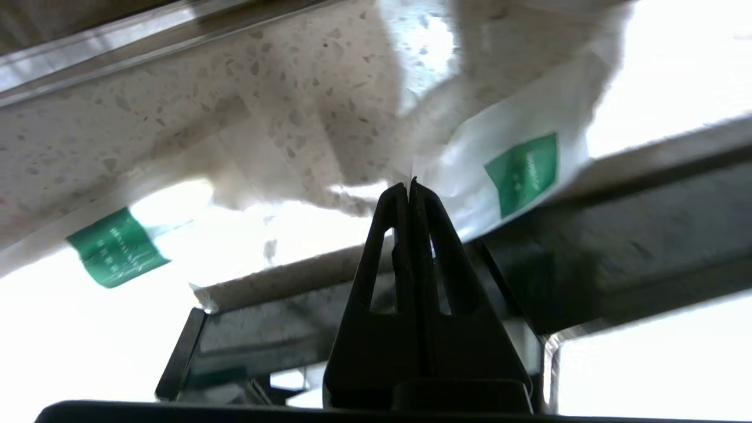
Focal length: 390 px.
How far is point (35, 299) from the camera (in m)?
0.163
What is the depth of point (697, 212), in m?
0.152
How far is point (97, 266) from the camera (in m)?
0.144
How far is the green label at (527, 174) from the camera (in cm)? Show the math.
Physical size ≈ 2.4 cm
Edge pixels: (512, 147), (540, 195)
Size in the image = √((540 - 512)² + (195 - 147)²) = 56 px
Depth = focal length · physical size / size in the image = 390 · 2.4 / 56 = 16.7 cm
